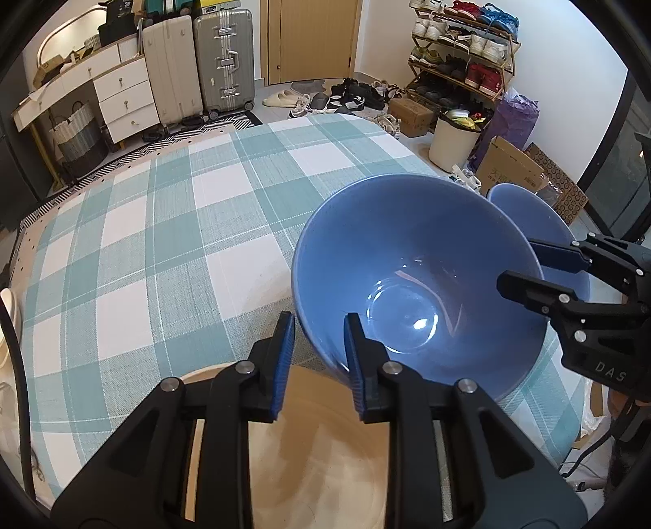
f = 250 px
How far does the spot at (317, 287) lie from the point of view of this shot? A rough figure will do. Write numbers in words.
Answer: seven inches
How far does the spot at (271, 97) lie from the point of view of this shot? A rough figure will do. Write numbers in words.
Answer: seventy-five inches
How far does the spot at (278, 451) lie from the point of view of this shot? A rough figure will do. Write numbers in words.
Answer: seven inches
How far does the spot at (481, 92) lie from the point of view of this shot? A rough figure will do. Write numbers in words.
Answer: forty-six inches
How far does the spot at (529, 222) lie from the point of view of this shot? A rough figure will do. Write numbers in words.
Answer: eleven inches
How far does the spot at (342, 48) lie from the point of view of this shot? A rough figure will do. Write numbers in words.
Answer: eighty-seven inches
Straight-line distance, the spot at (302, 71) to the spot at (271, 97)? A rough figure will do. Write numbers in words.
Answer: thirty-two inches
